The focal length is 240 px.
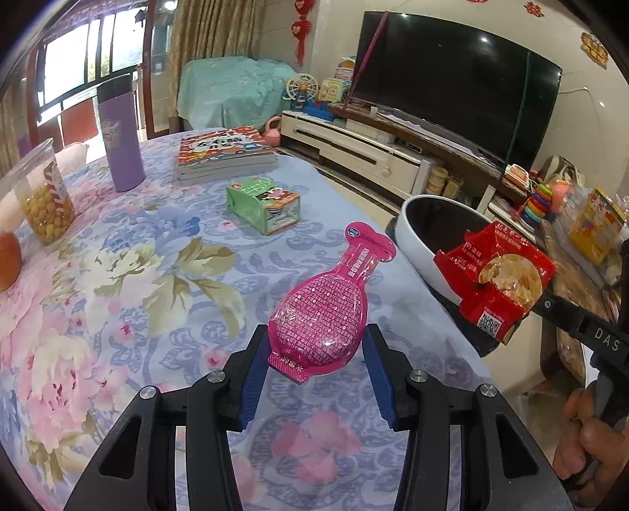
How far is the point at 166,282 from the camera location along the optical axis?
19.4cm

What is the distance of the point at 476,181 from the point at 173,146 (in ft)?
4.420

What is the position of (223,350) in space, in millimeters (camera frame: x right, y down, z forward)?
(-68, 61, 163)

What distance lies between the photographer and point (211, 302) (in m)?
0.189

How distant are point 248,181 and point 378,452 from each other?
30.4cm

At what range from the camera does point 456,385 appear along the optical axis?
0.526 ft

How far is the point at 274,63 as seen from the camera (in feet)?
4.719

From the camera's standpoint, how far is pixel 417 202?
0.311 m

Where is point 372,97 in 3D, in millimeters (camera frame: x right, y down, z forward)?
(339, -1016, 1193)

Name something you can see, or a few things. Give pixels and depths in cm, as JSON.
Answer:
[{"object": "TV screen", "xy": [451, 87], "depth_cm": 86.1}]

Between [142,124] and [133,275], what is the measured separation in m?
2.520

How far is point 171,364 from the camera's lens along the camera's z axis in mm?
146

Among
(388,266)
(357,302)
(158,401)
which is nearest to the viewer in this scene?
(158,401)

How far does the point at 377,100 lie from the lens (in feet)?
3.900

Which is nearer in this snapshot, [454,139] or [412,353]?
[412,353]

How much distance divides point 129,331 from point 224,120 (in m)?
1.625

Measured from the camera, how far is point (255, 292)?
0.662 ft

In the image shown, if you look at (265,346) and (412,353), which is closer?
(265,346)
